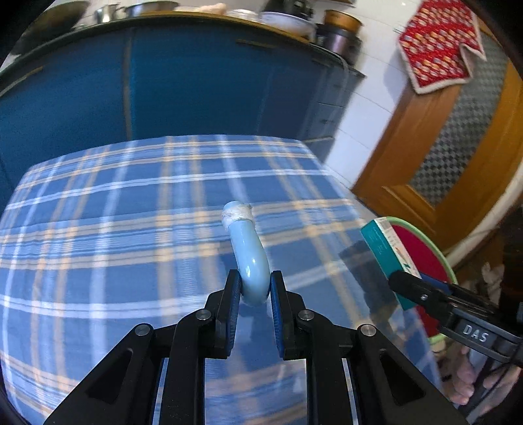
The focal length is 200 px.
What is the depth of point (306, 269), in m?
0.18
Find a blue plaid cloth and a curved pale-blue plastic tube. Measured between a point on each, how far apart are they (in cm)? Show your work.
Blue plaid cloth: pixel (131, 235), depth ≈ 16.4 cm
Curved pale-blue plastic tube: pixel (249, 258), depth ≈ 11.4 cm
Gap in the image plane ≈ 11.5 cm
Depth gap = 16.4 - 11.4 = 5.0 cm
Total distance = √(gap in the image plane² + depth gap²) = √(11.5² + 5.0²) = 12.5 cm
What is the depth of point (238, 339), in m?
0.13
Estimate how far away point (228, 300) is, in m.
0.09
